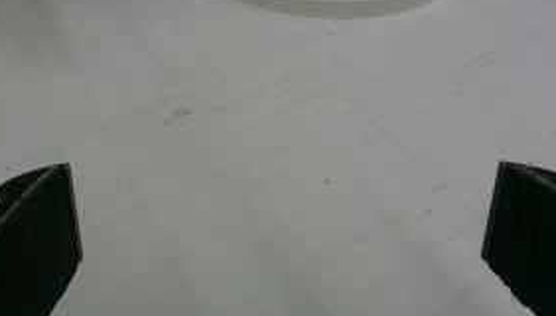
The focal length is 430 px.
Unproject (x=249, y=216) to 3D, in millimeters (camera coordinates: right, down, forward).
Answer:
(-12, 25, 181)

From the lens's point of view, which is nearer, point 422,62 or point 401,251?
point 401,251

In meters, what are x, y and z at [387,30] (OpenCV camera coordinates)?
(0.068, -0.080, 0.278)

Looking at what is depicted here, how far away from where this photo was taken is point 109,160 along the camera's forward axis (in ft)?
0.651

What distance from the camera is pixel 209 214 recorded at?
18.1 centimetres

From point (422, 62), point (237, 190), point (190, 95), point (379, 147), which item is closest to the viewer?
point (237, 190)

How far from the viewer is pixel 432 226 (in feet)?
0.598

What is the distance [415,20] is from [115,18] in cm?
19.8

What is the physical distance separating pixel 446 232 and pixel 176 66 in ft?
0.549

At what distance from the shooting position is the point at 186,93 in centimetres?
23.2

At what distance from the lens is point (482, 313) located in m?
0.159

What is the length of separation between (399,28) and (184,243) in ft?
0.642

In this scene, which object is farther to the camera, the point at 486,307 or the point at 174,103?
the point at 174,103

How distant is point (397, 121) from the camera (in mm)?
223

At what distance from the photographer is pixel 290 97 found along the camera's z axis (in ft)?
0.764

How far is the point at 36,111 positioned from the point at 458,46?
0.806ft

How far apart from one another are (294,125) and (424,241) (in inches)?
3.22

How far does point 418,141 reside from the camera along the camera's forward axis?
21.5 centimetres

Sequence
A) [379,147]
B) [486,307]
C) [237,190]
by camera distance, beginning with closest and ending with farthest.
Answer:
[486,307], [237,190], [379,147]

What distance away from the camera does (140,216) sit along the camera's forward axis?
179 millimetres

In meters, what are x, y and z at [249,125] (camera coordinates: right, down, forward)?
(-0.015, -0.016, 0.217)

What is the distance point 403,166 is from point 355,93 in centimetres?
5.3

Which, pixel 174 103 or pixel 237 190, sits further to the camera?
pixel 174 103
